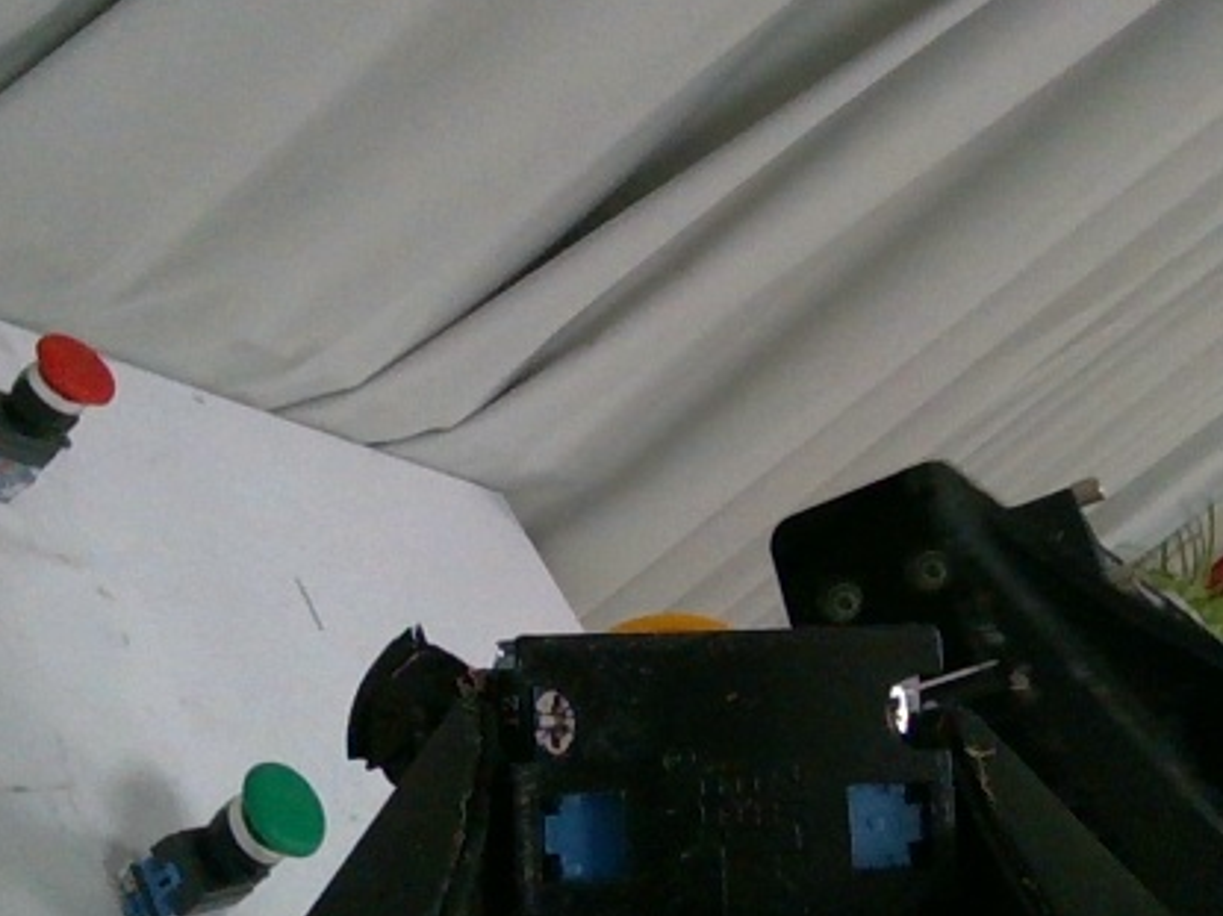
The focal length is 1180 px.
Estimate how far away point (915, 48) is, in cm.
75.8
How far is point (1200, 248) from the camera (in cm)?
122.2
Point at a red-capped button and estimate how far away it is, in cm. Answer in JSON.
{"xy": [72, 366], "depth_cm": 49.9}
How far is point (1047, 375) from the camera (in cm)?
126.3
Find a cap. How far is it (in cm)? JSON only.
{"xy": [281, 808], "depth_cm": 43.1}
